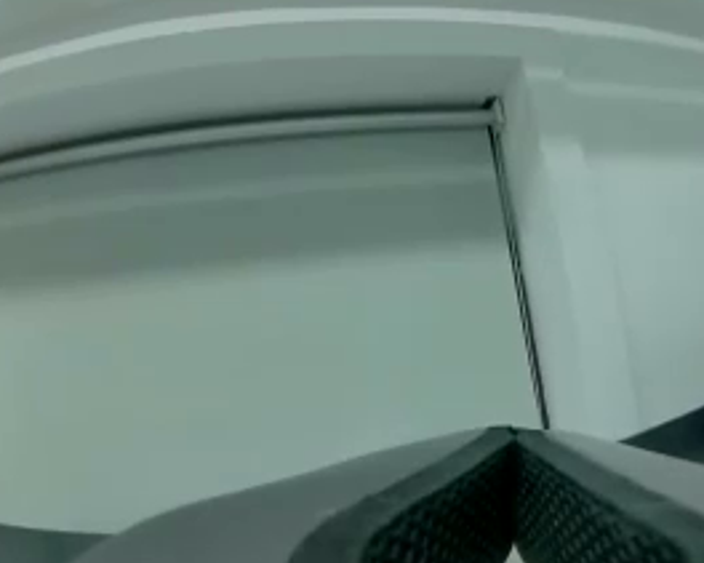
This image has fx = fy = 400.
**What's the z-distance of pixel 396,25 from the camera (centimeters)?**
around 73.0 centimeters

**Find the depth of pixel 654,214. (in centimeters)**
around 66.7 centimeters

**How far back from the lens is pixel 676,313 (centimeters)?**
around 64.0 centimeters

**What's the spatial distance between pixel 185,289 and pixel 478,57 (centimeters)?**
around 79.4 centimeters

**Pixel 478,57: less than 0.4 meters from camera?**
no

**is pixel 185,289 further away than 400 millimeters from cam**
yes

